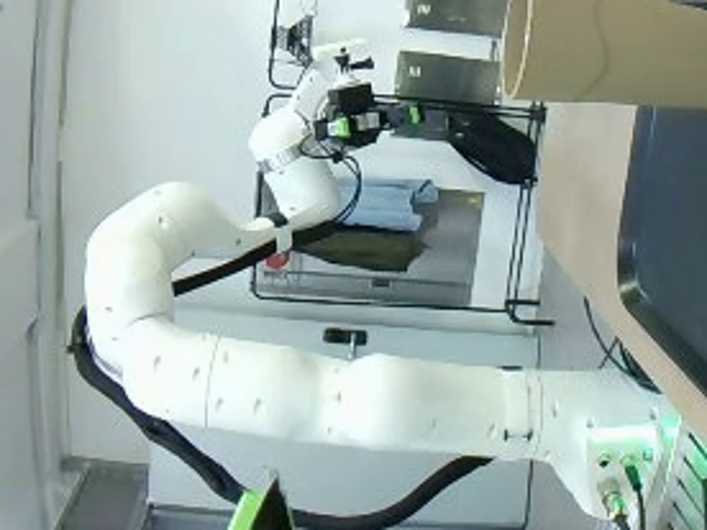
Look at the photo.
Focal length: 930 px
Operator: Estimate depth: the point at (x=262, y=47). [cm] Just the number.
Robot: 422.5
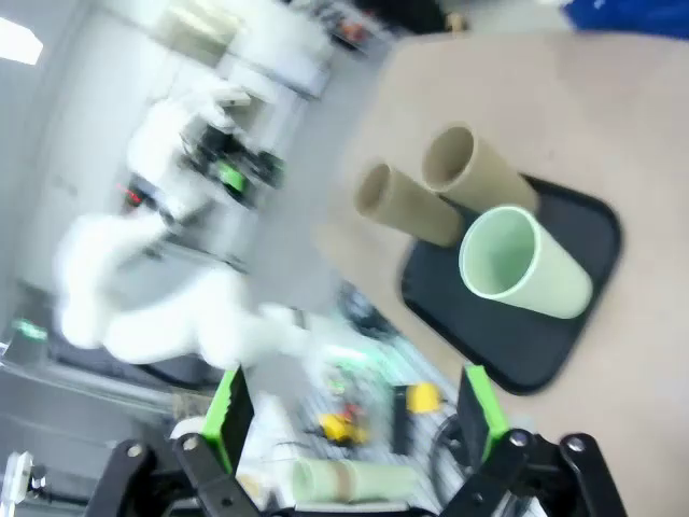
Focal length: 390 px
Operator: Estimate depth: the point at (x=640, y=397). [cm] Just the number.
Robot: 31.0
